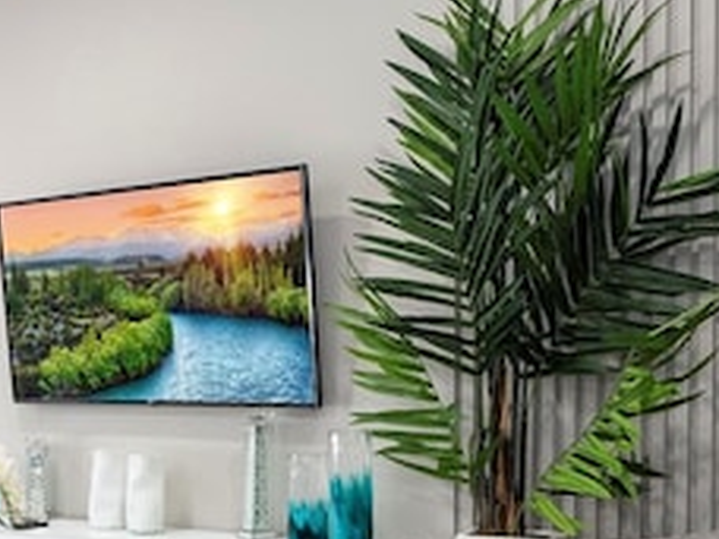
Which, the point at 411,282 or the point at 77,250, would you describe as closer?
the point at 411,282

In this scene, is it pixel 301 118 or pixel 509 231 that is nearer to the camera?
pixel 509 231

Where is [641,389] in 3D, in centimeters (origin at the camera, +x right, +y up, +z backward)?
(70, -31, -311)

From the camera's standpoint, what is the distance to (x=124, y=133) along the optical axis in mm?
4248

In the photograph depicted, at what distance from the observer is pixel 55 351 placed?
13.8 feet

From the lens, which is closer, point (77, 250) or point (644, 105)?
point (644, 105)

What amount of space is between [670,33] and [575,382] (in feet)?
3.26

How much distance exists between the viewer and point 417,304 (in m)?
3.70

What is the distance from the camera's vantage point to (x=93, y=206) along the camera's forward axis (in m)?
4.13

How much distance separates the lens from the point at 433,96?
346 cm

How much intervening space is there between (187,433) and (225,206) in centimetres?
82

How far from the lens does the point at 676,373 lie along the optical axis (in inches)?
132

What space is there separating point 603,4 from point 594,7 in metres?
0.25

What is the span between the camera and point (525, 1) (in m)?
3.68

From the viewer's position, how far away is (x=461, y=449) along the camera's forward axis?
3.47m

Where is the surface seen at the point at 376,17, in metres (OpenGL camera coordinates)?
(0.04, 0.79, -3.85)

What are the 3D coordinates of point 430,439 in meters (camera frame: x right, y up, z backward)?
(0.20, -0.50, -3.45)

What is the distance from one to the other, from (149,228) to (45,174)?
2.15 feet

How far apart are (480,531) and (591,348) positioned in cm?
61

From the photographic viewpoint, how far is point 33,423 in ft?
14.3

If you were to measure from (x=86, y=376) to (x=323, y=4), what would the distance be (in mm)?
1532
